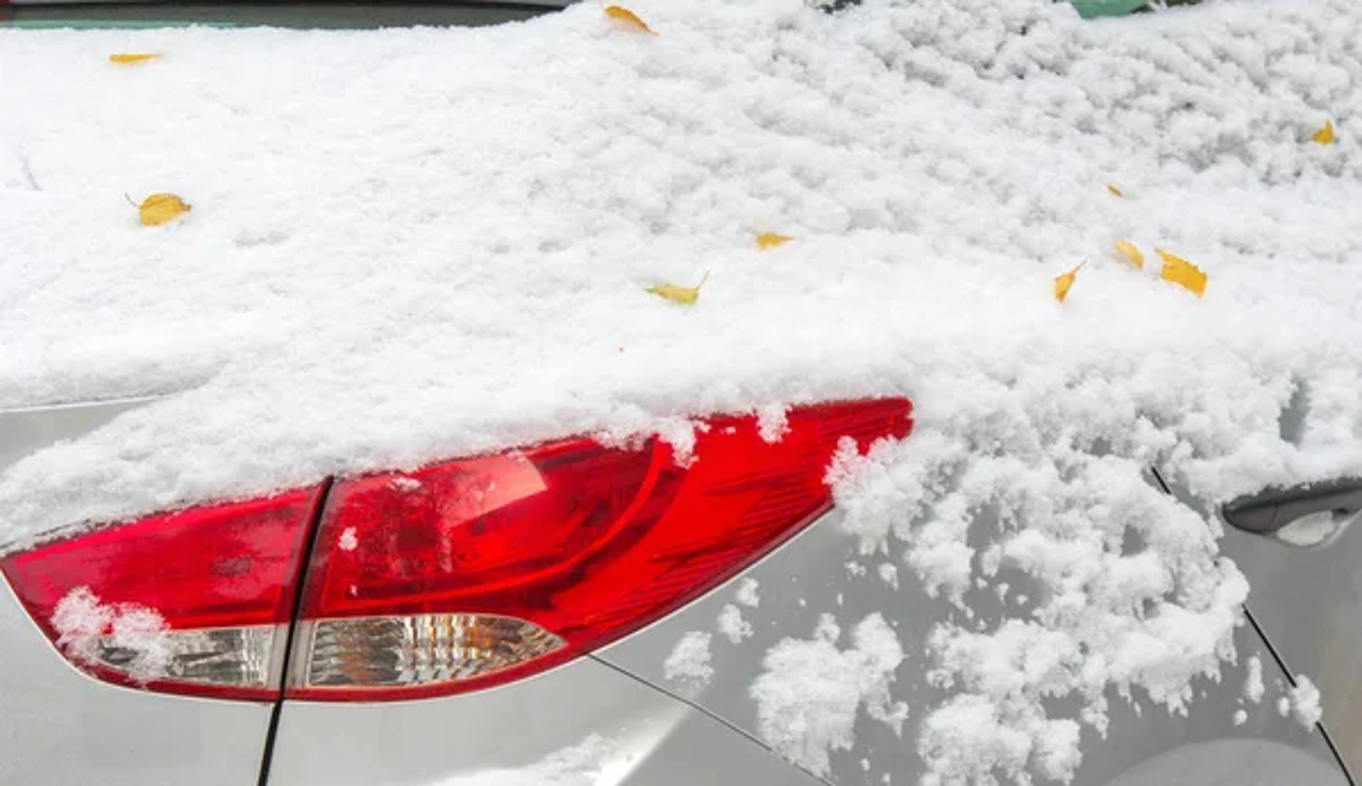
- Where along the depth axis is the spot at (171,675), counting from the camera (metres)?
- 1.351 metres
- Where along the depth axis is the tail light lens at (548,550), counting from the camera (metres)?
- 1.393 metres
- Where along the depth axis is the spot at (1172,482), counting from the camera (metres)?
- 1.600 metres
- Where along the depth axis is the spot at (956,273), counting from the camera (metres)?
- 1.633 metres
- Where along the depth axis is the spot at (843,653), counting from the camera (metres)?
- 1.424 metres
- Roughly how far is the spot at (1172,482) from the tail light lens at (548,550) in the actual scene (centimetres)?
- 51.5 centimetres
